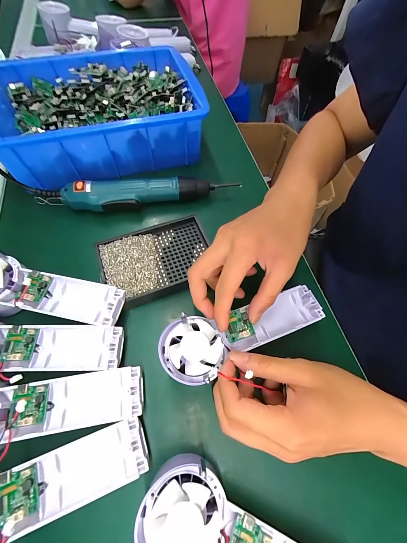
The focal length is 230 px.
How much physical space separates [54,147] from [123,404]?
31.0cm

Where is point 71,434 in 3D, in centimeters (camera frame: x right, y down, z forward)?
(-11.0, 13.6, 19.2)

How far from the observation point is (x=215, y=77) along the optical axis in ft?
2.63

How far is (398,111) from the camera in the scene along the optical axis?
21.0 cm

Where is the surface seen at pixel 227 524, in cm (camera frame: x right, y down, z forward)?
(1.9, 19.5, 17.7)

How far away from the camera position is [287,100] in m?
1.39

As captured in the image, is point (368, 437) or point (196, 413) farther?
point (196, 413)

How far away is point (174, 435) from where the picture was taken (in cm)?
21.9

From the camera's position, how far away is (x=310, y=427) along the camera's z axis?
0.16 meters

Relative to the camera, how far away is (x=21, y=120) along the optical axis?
0.34 m

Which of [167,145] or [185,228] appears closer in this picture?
[185,228]

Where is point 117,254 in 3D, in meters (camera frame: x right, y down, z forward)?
(-0.104, -0.021, 0.279)

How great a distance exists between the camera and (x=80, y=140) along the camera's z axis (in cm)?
29.1

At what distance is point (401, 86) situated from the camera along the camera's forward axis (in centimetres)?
23.2

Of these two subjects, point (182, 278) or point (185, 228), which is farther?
point (185, 228)

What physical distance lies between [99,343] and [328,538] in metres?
0.26

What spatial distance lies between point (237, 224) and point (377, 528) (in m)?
0.29

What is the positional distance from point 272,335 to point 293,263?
7.8 centimetres

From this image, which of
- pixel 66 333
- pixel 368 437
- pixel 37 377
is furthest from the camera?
pixel 66 333

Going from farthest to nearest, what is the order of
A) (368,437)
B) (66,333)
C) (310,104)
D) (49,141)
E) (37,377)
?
(310,104)
(49,141)
(66,333)
(37,377)
(368,437)

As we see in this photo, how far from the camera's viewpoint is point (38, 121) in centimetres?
34.3

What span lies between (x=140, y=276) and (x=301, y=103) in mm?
1494

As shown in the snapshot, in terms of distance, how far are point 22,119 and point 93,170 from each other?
0.14 m
